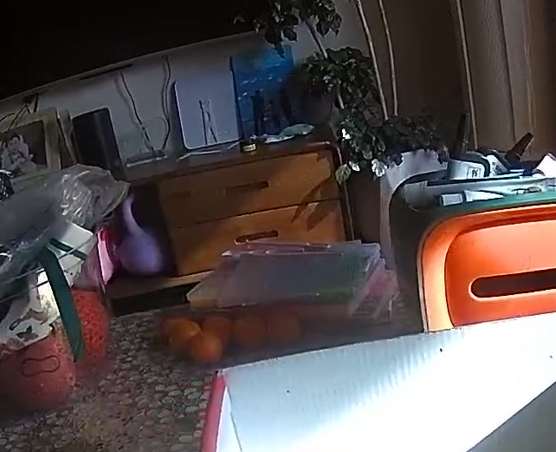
Relative to the camera, is point (x=401, y=390) nearer than point (x=127, y=110)?
yes
Can you measure point (x=494, y=349) to point (x=68, y=1), in feet?
6.4 feet
What is the distance between the camera and point (x=494, y=349), in feet?
I'd estimate 1.2 feet.
